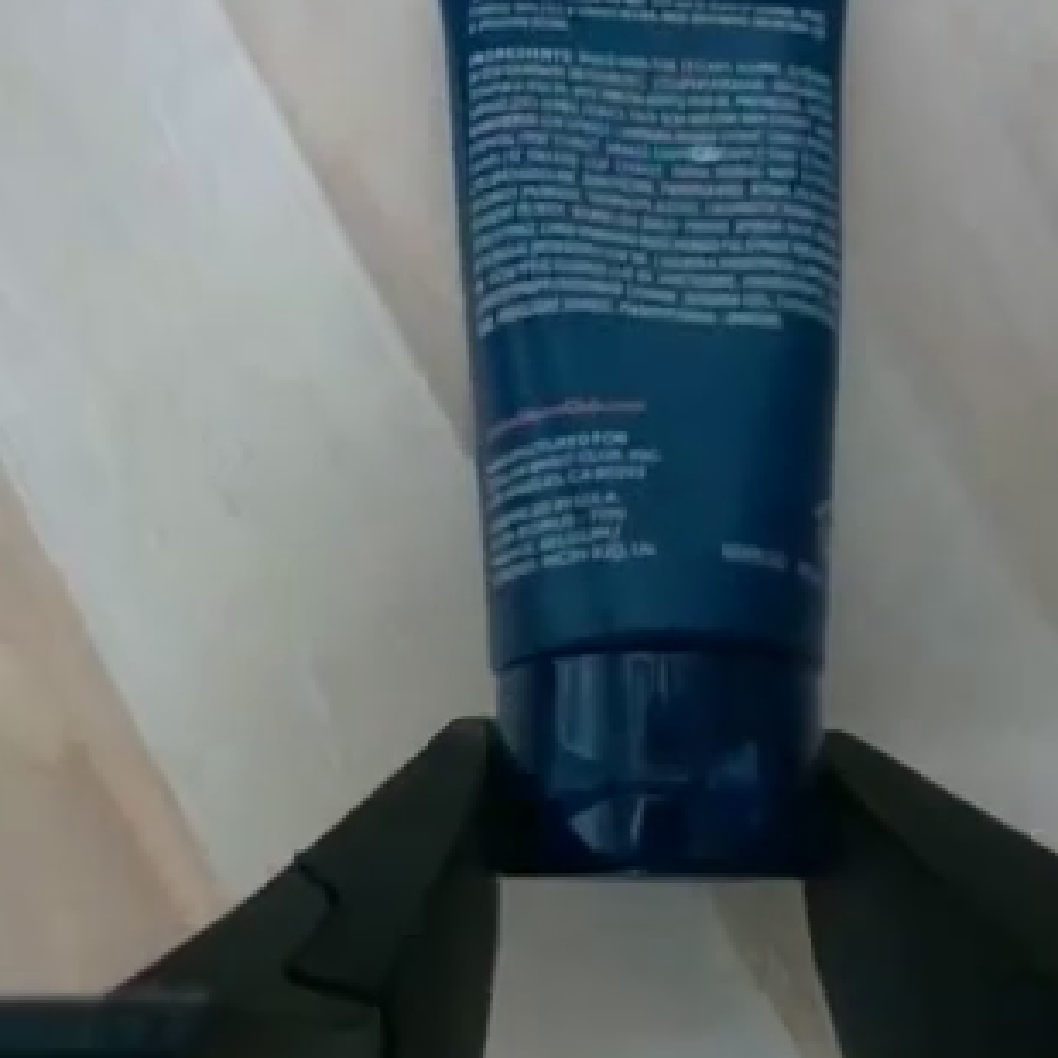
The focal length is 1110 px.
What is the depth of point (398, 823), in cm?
8.2
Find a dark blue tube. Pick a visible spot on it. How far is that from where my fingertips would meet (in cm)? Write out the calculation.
Where the fingertips would meet: at (649, 773), depth ≈ 11.0 cm
Dark blue tube: at (648, 261), depth ≈ 10.1 cm
Forward = object depth - fingertip depth = 10.1 - 11.0 = -0.9 cm
Right of the fingertips ≈ -0.1 cm
Down from the fingertips ≈ -4.8 cm
Distance = √(forward² + right² + down²) = √((-0.9)² + (-0.1)² + (-4.8)²) = 4.9 cm
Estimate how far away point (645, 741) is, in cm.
9.5
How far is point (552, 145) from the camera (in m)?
0.103
